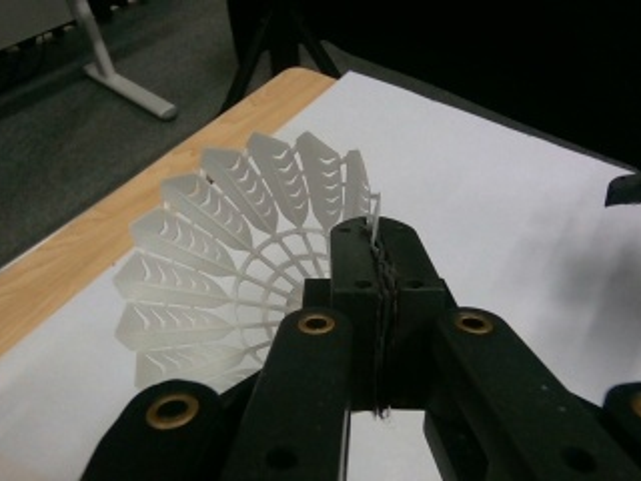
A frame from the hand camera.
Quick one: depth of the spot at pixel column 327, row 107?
About 21.6in.

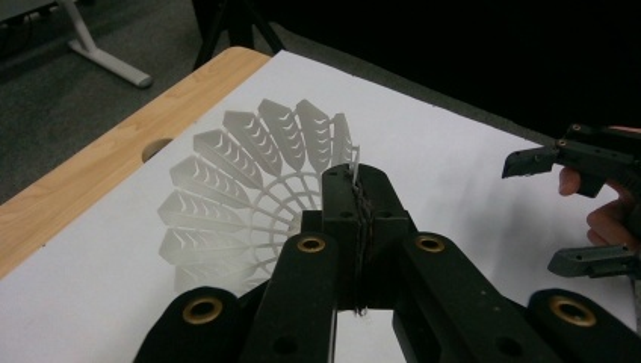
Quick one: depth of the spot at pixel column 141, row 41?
About 65.4in.

